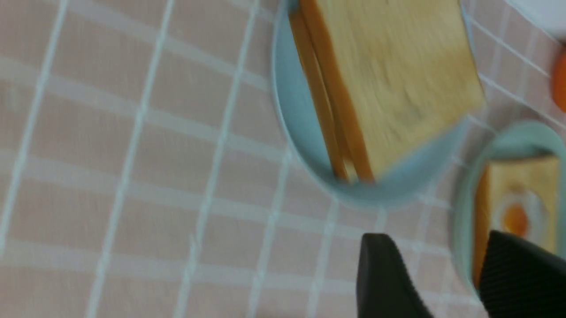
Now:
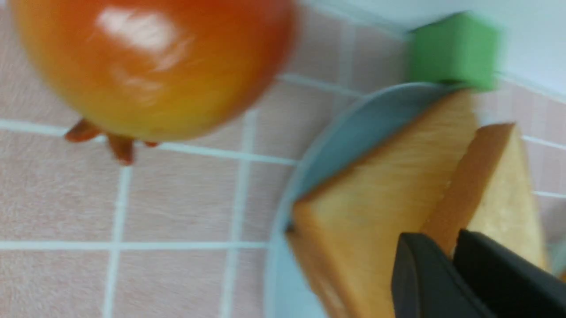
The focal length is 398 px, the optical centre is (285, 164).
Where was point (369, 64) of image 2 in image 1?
out of view
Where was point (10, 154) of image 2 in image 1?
out of view
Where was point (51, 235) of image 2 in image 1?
out of view
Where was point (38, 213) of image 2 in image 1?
out of view
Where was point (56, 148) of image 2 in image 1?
out of view
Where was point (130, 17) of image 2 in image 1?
out of view
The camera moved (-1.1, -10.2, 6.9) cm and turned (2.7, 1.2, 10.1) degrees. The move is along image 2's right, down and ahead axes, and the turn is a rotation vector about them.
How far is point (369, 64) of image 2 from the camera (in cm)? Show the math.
Same point in image 1: out of view, so can't triangulate
Depth by eye ≈ 26.0 cm
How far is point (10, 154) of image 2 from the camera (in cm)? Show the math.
Same point in image 1: out of view, so can't triangulate
Depth by eye ≈ 15.6 cm
